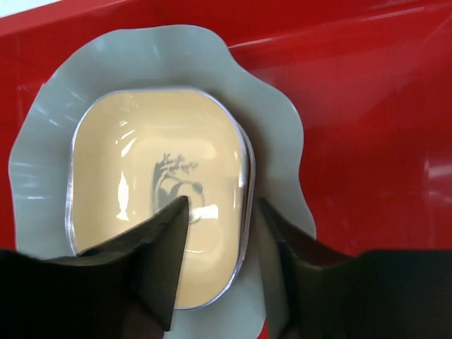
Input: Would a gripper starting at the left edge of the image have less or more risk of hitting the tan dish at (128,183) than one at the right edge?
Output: more
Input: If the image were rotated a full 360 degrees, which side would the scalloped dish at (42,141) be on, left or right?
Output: left
